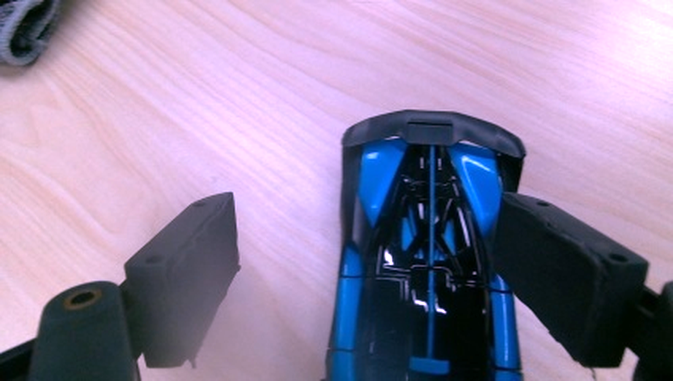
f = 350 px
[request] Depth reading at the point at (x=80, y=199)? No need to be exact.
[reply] 17 centimeters
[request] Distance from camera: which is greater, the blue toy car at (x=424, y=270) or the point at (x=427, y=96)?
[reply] the point at (x=427, y=96)
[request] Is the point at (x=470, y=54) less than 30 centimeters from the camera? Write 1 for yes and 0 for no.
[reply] 1
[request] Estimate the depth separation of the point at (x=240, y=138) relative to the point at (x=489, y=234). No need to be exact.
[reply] 5 centimeters
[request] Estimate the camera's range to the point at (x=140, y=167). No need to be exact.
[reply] 17 centimeters
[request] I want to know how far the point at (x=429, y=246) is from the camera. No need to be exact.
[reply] 12 centimeters
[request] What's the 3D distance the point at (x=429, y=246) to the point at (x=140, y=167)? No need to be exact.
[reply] 14 centimeters
